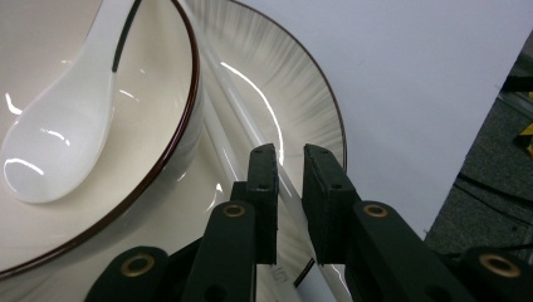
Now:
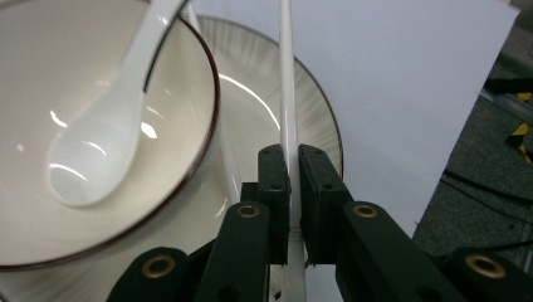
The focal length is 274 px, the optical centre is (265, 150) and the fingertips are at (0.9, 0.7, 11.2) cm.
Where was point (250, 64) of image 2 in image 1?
[246, 46]
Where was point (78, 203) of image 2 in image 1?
[36, 200]
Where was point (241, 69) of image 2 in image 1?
[236, 52]
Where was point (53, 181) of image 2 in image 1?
[9, 177]
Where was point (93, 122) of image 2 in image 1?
[54, 107]
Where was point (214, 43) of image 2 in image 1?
[206, 22]
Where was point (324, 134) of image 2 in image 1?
[327, 127]
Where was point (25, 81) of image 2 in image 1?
out of view
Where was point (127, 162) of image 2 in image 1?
[95, 153]
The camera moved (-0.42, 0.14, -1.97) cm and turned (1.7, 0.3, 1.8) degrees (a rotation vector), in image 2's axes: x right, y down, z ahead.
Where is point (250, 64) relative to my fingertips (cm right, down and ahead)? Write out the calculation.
In image 1: (246, 46)
Lens distortion: small
With the camera's turn undone = (246, 46) rotated by (-1.7, -0.3, -1.8) degrees = (242, 56)
Disparity in x = 242 - 250 = -8 px, too small to triangulate
Depth by eye ≈ 17.5 cm
Right of the camera = (x - centre x) * depth / focal length = (250 - 265) * 17.5 / 274 = -1.0 cm
Down from the camera = (y - centre y) * depth / focal length = (64 - 150) * 17.5 / 274 = -5.5 cm
From the fingertips = (right, down, depth) - fingertips = (-1.0, -5.5, 17.5) - (0.9, 0.7, 11.2) = (-1.9, -6.2, 6.3) cm
Is that point where the fingertips would close? no
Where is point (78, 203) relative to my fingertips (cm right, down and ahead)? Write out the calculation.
In image 1: (36, 200)
Lens distortion: small
With the camera's turn undone = (36, 200) rotated by (-1.7, -0.3, -1.8) degrees = (34, 216)
Disparity in x = 34 - 78 = -44 px
Pixels from centre = 34 - 265 = -231 px
Depth = (focal length * move right - pixels from centre * move ahead) / disparity = (274 * (-0.42) - (-231) * (-1.97)) / (-44) = (-115.08 - 455.07) / (-44) = -570.15 / (-44) = 13.0 cm
Right of the camera = (x - centre x) * depth / focal length = (78 - 265) * 13.0 / 274 = -8.9 cm
Down from the camera = (y - centre y) * depth / focal length = (203 - 150) * 13.0 / 274 = 2.5 cm
From the fingertips = (right, down, depth) - fingertips = (-8.9, 2.5, 13.0) - (0.9, 0.7, 11.2) = (-9.8, 1.8, 1.8) cm
Is that point where the fingertips would close? no
